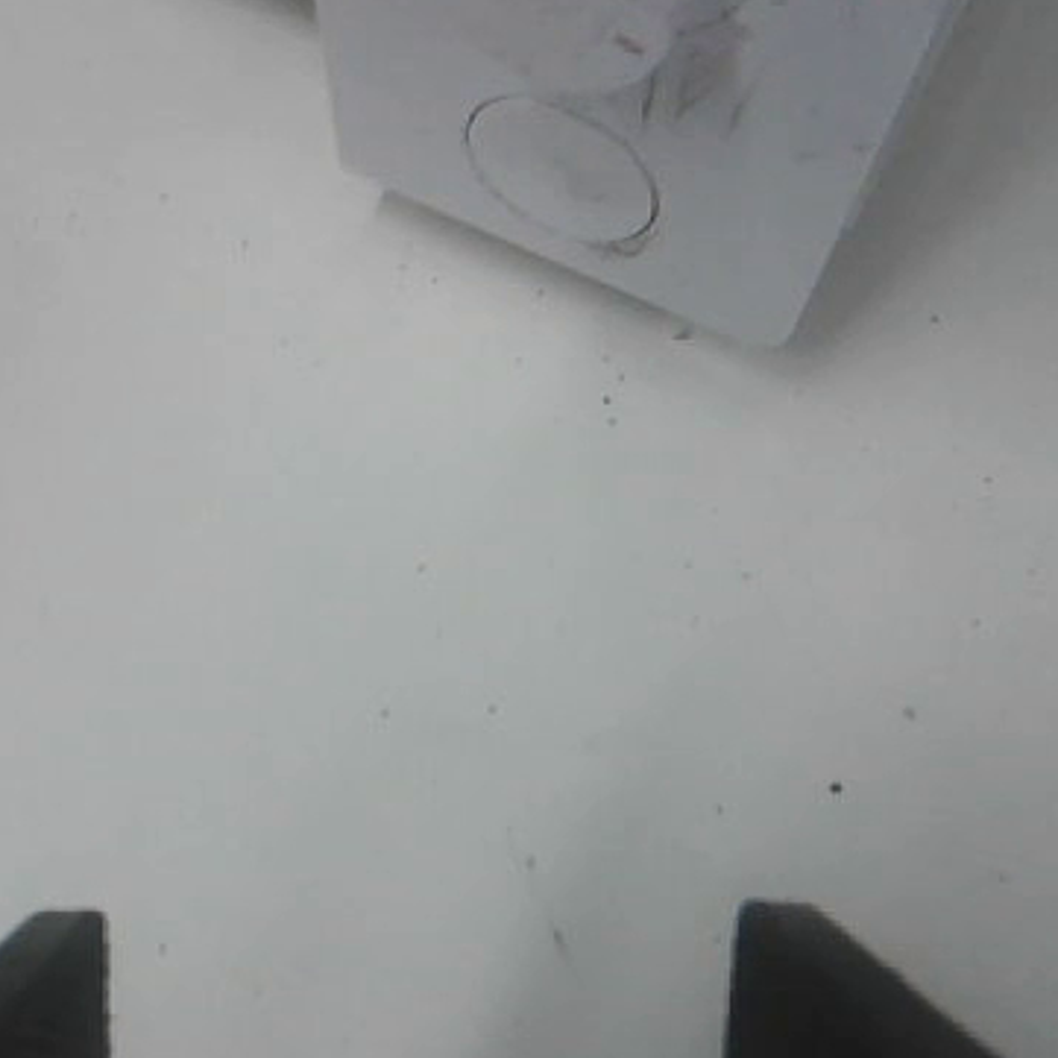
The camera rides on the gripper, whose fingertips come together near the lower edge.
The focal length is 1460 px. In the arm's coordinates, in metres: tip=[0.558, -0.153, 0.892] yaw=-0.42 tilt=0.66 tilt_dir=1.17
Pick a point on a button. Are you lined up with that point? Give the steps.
Button: at (561, 171)
Where the gripper would land if lowered vertically: (401, 1052)
Error right in the picture: about 0.026 m
Error up in the picture: about 0.139 m
Picture right, in the arm's axes = (cos(yaw), sin(yaw)) = (cos(-0.42), sin(-0.42)) = (0.913, -0.408)
Picture up, in the arm's axes = (-sin(yaw), cos(yaw)) = (0.408, 0.913)
Move = error right * picture right + error up * picture up = 0.026 * (0.913, -0.408) + 0.139 * (0.408, 0.913) = (0.080, 0.116) m
Goal = tip + move = (0.558, -0.153) + (0.080, 0.116) = (0.638, -0.037) m
Length of the move = sqrt(0.080^2 + 0.116^2) = 0.141 m
Lined up (within 0.02 m)? 0.141 >= 0.02, so no
